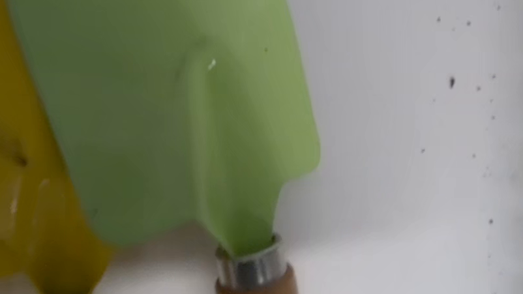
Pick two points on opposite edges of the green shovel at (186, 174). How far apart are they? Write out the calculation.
Actual size ~ 6.3 cm
Endpoints: (84, 214), (314, 125)
Size in the image = sqrt((314 - 84)**2 + (214 - 125)**2) = 247 px
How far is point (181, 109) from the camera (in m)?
0.102
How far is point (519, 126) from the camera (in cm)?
14.1
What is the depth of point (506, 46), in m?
0.137
